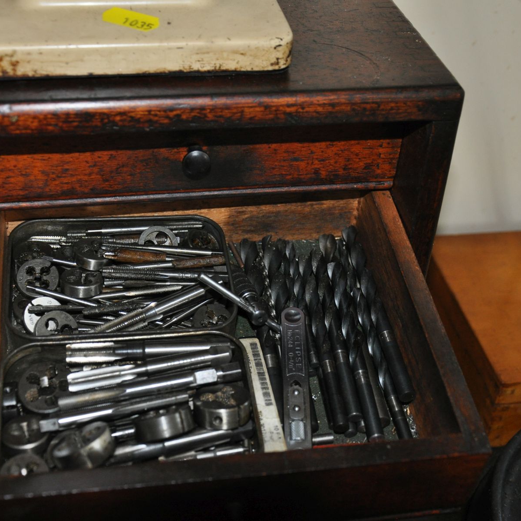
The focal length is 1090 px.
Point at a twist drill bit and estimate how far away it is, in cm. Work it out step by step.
Position in the image: (365, 390)
Edge pixels: (354, 334), (376, 440)
Size in the image = √((376 − 354)² + (440 − 334)²) = 108 px
Physical size ≈ 5.0 cm
Depth = focal length × physical size ÷ size in the image = 1090 × 5.0 ÷ 108 = 50.5 cm
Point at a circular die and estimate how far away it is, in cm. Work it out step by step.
Position in the image: (84, 447)
Edge pixels: (52, 459), (111, 436)
Size in the image = √((111 − 52)² + (459 − 436)²) = 63 px
Physical size ≈ 2.7 cm
Depth = focal length × physical size ÷ size in the image = 1090 × 2.7 ÷ 63 = 46.7 cm
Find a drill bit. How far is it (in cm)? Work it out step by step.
Position in the image: (391, 352)
Edge pixels: (374, 299), (410, 403)
Size in the image = √((410 − 374)² + (403 − 299)²) = 110 px
Physical size ≈ 5.2 cm
Depth = focal length × physical size ÷ size in the image = 1090 × 5.2 ÷ 110 = 51.5 cm
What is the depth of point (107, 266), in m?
0.542
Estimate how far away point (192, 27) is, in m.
0.493
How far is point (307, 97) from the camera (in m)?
0.491
